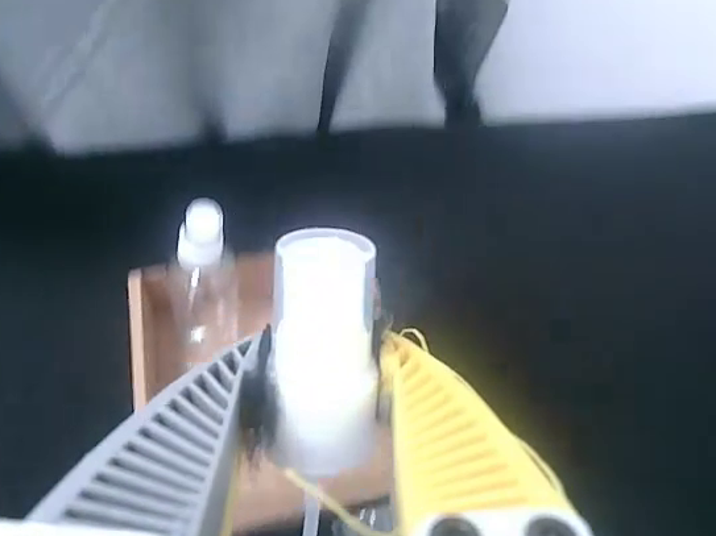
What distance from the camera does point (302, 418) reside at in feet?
0.401

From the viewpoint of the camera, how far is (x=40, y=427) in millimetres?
382

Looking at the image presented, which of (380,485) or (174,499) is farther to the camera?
(380,485)

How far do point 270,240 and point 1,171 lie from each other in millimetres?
225

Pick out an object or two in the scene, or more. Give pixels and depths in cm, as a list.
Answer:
- box (143, 337): 36.4 cm

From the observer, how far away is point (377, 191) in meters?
0.517

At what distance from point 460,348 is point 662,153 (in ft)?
1.028

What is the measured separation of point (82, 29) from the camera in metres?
0.495

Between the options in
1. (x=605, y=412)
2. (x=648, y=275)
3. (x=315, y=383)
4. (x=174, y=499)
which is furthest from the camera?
(x=648, y=275)

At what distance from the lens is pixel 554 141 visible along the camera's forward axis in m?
0.577

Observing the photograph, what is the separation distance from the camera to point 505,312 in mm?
471

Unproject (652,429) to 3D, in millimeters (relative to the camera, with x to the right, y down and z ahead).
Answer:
(210, 116, 438)

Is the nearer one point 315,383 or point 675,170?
point 315,383

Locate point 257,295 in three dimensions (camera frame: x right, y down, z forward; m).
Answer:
(-0.071, 0.020, 0.423)

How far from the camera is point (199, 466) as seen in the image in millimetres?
93

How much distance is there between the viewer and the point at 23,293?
1.402ft

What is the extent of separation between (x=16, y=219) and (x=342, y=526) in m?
0.331

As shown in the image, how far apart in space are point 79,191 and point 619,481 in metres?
0.454
